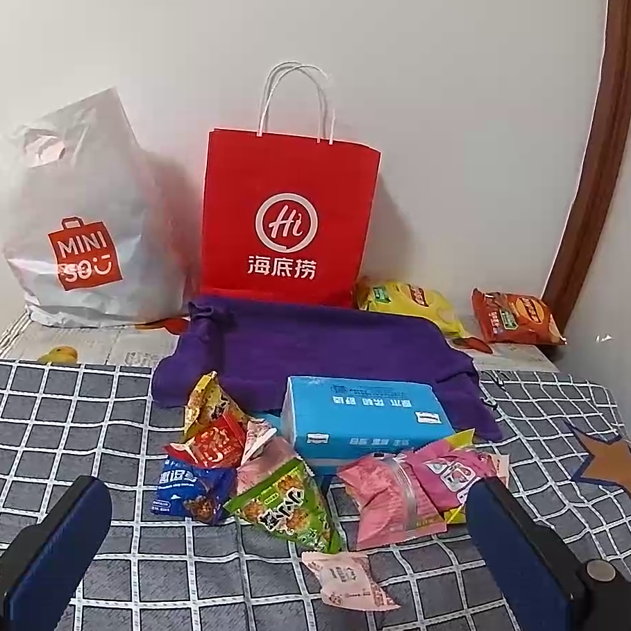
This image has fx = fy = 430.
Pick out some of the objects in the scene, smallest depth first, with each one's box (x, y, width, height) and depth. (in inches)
pink snack packet: [301, 551, 99, 61], 10.6 in
green snack bag: [224, 457, 118, 96], 12.1 in
pink snack packet: [337, 453, 109, 97], 12.6 in
pink snack packet: [401, 438, 97, 74], 12.7 in
blue snack packet: [151, 456, 85, 69], 12.9 in
pink snack packet: [233, 434, 67, 62], 13.9 in
red snack packet: [166, 410, 80, 58], 14.5 in
blue cardboard box: [281, 376, 173, 101], 14.6 in
pink snack packet: [240, 418, 38, 47], 14.7 in
yellow snack bag: [183, 371, 65, 70], 15.0 in
red paper bag: [201, 62, 179, 245], 22.0 in
purple cloth: [152, 296, 350, 145], 22.2 in
yellow snack bag: [356, 281, 113, 57], 26.3 in
red snack packet: [472, 289, 94, 57], 27.5 in

